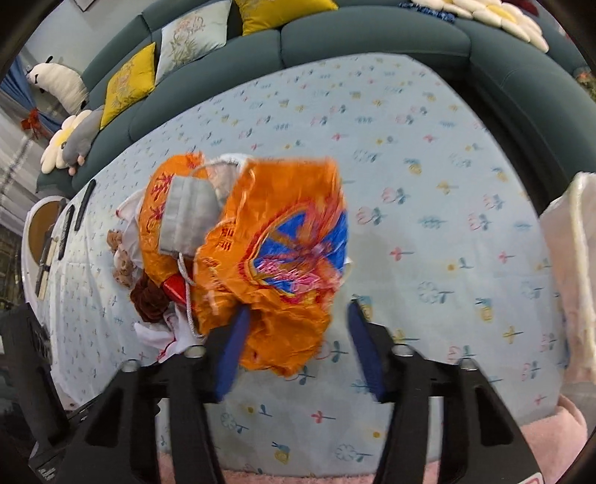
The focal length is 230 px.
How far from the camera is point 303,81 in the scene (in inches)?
11.33

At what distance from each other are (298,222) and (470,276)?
13.5 cm

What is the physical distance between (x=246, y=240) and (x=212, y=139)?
235 millimetres

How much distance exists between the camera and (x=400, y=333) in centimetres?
14.3

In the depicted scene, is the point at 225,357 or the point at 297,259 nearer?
the point at 225,357

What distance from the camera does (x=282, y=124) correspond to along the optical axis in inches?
10.03

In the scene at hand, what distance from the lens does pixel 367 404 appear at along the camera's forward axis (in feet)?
0.426

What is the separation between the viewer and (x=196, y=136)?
309 millimetres

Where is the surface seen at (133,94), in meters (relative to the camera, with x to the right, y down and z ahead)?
(-0.844, -0.795, 0.739)

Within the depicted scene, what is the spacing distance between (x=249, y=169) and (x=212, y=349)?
117 mm

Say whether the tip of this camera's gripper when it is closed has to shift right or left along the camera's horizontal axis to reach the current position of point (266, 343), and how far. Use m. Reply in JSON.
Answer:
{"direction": "left", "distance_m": 0.018}

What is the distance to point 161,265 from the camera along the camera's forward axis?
158mm

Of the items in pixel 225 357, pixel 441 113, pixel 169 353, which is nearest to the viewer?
pixel 225 357

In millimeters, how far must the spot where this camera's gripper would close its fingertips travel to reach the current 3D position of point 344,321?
44

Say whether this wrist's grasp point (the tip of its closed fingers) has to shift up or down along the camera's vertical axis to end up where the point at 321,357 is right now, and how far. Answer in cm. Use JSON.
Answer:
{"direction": "down", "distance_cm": 4.0}

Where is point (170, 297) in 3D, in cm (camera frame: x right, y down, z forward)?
(-10.2, 3.7, 15.9)

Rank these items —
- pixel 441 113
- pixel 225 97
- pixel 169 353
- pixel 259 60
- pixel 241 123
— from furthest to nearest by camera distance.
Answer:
pixel 259 60 > pixel 225 97 > pixel 241 123 > pixel 441 113 > pixel 169 353

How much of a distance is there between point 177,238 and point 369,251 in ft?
0.464

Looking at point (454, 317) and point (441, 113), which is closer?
point (454, 317)

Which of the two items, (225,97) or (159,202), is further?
(225,97)

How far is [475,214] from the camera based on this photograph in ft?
0.501

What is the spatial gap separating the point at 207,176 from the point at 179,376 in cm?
17.9

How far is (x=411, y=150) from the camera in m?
0.191

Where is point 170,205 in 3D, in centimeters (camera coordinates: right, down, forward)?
(-9.6, -3.4, 15.2)

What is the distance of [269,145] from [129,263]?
21.0 centimetres

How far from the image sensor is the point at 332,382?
14.3 centimetres

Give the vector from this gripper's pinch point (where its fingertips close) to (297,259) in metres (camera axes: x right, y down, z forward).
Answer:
(-0.002, -0.032, -0.005)
